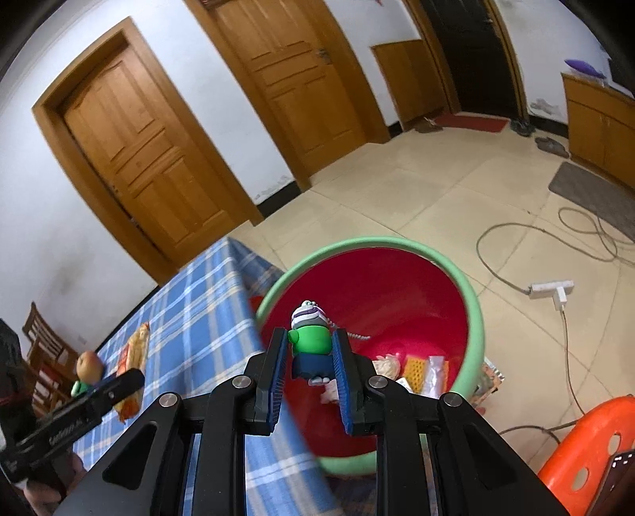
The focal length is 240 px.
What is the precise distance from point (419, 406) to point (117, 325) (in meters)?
2.38

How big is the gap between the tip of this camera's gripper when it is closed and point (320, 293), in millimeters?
192

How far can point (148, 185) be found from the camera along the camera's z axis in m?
1.51

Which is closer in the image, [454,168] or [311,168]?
[454,168]

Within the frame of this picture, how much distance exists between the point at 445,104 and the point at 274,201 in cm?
209.1

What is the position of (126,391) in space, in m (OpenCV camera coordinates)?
(-0.147, 0.094, 0.134)

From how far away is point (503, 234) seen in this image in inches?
30.18

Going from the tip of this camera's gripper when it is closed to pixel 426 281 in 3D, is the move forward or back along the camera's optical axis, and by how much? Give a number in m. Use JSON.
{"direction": "forward", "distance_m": 0.118}

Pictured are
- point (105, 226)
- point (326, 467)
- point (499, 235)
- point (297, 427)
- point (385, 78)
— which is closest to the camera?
point (326, 467)

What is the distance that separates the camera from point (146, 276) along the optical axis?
159.3cm

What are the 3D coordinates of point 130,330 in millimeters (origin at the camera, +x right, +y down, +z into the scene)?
(-372, 119, 391)

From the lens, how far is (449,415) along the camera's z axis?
0.186 feet

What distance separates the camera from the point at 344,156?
6.714 ft

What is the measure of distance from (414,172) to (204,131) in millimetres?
1389

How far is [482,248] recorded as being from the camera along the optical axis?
78.3 centimetres

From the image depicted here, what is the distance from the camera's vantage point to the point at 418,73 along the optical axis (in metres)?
1.59

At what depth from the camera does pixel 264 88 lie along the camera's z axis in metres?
1.47

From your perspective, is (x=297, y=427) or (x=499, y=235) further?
(x=499, y=235)

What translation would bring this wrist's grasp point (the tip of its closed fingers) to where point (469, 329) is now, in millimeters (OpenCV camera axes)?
(112, 5, 18)

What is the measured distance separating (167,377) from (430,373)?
0.37 meters

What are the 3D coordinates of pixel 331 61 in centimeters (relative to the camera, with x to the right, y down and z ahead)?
(16.8, -179.2, 152.0)

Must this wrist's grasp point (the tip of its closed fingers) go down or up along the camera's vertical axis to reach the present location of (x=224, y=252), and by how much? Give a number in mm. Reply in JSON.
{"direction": "up", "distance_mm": 69}

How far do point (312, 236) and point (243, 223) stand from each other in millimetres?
851

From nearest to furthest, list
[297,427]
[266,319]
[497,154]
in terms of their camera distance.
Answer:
[297,427] < [266,319] < [497,154]

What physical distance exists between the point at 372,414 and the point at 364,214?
4.257 ft

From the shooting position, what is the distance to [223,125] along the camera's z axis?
4.418 feet
